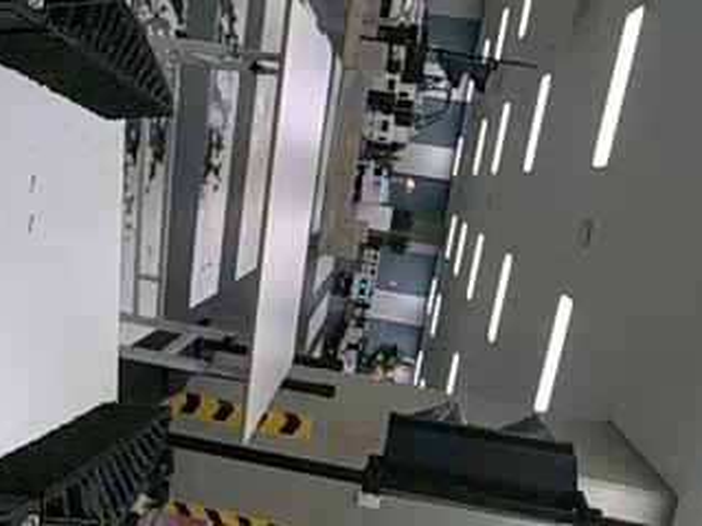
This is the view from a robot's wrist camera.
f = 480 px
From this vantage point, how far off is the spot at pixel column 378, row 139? 932.0 centimetres
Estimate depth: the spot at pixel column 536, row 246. 555.7 centimetres
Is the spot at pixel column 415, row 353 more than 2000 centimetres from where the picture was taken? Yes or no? no
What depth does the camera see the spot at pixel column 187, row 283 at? 260.3 centimetres
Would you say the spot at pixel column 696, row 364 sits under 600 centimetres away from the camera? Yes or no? yes
